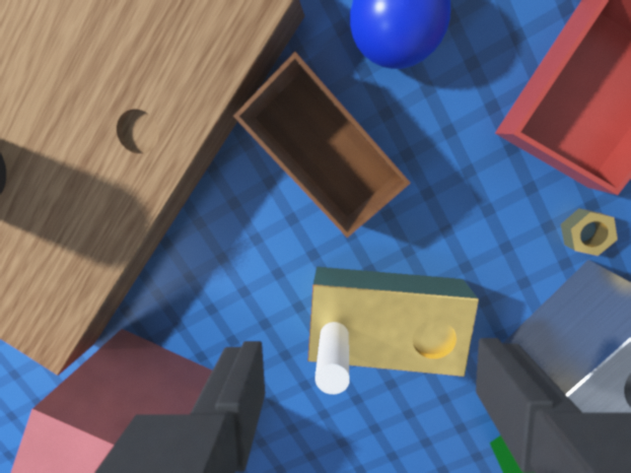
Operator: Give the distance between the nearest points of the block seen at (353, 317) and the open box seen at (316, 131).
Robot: approximately 2.6 centimetres
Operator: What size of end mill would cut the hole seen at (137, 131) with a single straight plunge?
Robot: approximately 1.9 centimetres
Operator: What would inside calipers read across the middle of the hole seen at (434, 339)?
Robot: approximately 2.0 centimetres
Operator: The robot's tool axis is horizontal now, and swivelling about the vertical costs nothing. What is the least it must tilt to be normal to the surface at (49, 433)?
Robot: approximately 90 degrees
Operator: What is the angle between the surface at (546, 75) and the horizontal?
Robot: approximately 89 degrees
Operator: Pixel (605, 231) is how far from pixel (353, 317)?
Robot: approximately 12.6 centimetres
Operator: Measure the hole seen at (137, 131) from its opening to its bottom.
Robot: approximately 0.5 centimetres
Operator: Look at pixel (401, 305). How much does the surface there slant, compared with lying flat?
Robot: approximately 0 degrees
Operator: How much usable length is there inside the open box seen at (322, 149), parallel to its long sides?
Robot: approximately 6.6 centimetres
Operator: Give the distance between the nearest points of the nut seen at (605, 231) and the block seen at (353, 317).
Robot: approximately 5.2 centimetres
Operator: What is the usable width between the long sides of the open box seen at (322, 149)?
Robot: approximately 3.2 centimetres
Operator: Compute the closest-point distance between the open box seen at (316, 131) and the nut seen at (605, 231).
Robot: approximately 8.3 centimetres
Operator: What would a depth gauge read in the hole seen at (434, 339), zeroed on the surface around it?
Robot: approximately 0.4 centimetres
